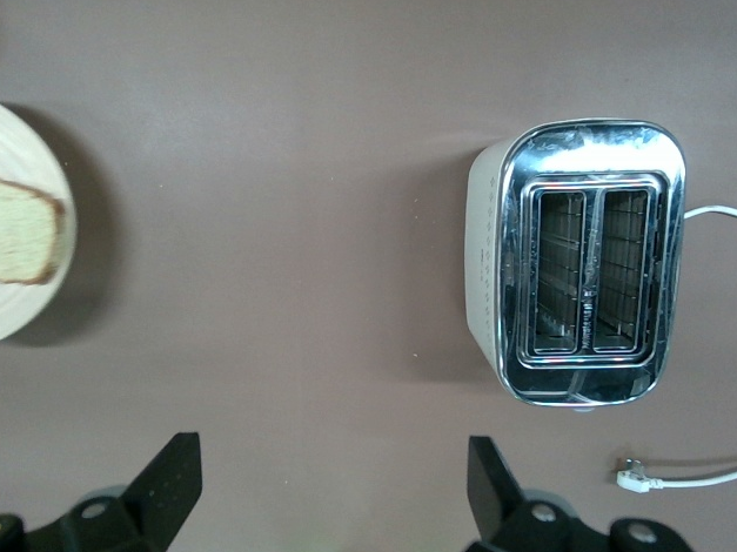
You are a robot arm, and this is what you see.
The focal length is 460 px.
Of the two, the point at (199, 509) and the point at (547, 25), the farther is the point at (199, 509).
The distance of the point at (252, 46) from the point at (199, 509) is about 62 cm.
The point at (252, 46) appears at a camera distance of 53 cm.
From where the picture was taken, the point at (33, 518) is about 65 cm away.
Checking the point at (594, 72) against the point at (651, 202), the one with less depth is the point at (651, 202).
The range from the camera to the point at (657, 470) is 61 cm.
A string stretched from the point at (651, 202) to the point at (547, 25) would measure 27 cm.
